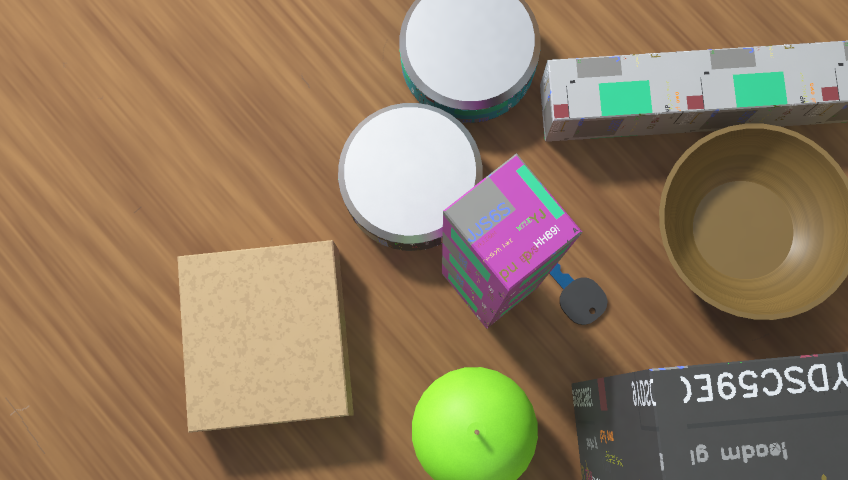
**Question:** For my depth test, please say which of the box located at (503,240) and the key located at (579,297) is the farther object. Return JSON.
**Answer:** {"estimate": "key"}

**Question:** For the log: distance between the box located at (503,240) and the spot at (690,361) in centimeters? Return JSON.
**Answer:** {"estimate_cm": 23.1}

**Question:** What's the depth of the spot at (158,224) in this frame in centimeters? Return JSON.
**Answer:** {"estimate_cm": 59.4}

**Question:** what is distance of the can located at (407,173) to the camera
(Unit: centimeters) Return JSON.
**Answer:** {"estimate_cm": 56.1}

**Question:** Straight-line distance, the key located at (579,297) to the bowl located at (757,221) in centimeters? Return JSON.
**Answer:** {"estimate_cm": 11.8}

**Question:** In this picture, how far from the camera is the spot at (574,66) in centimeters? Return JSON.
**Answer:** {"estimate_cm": 56.0}

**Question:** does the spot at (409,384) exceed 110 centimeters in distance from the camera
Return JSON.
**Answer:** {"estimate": false}

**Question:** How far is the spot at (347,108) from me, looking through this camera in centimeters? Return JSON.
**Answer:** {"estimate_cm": 60.5}

